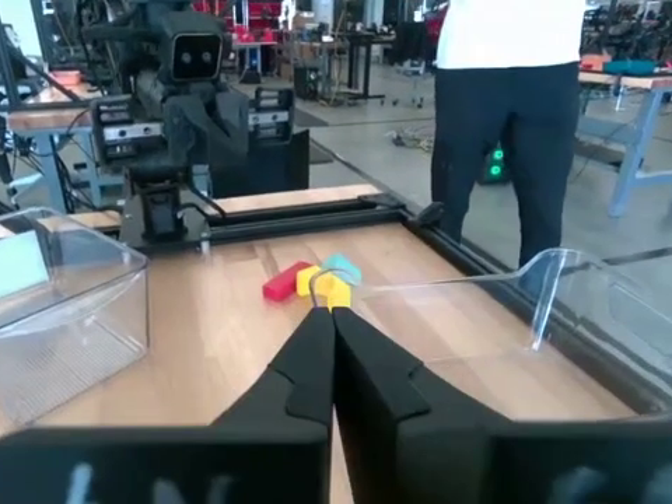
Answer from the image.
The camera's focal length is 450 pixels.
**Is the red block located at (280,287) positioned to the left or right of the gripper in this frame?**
left

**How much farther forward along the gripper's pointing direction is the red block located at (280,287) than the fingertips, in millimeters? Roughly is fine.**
377

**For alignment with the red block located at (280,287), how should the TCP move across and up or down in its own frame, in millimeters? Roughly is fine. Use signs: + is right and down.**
[-25, 172]

